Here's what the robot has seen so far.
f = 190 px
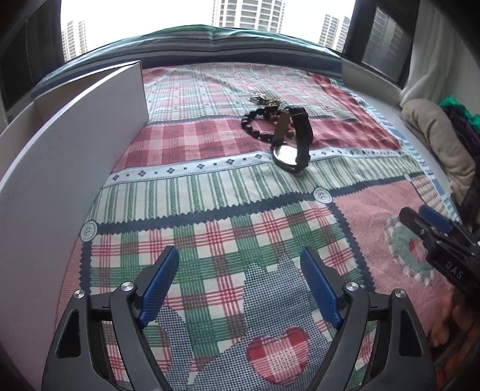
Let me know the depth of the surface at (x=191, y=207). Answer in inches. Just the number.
6.5

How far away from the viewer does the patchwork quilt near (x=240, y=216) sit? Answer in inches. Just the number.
6.4

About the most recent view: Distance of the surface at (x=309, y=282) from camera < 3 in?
Nope

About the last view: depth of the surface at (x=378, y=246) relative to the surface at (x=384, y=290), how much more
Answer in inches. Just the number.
1.2

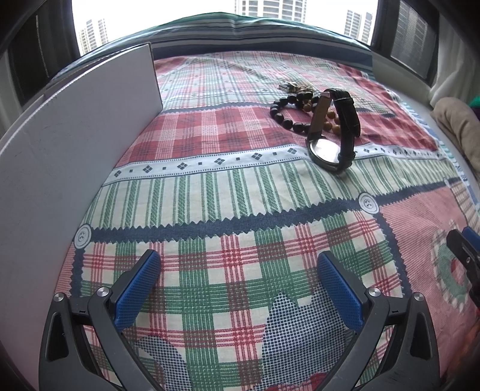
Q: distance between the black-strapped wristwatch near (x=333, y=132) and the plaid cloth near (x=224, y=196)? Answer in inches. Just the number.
5.9

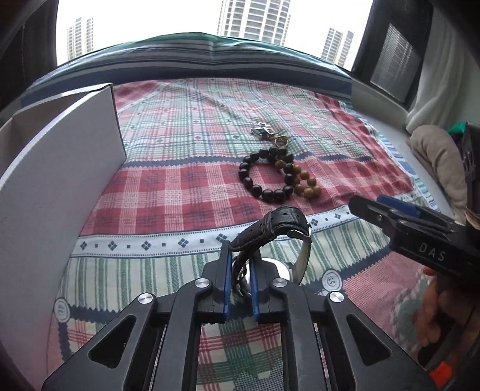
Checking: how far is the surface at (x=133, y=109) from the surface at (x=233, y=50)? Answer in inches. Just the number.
12.1

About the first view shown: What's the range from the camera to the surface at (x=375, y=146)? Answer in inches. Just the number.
11.1

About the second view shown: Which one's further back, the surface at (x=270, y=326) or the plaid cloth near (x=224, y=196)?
plaid cloth near (x=224, y=196)

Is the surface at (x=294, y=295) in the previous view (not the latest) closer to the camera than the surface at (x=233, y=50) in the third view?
Yep

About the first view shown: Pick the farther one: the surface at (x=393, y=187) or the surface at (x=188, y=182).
surface at (x=393, y=187)

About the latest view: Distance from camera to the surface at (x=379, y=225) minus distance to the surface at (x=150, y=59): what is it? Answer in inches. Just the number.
-8.3

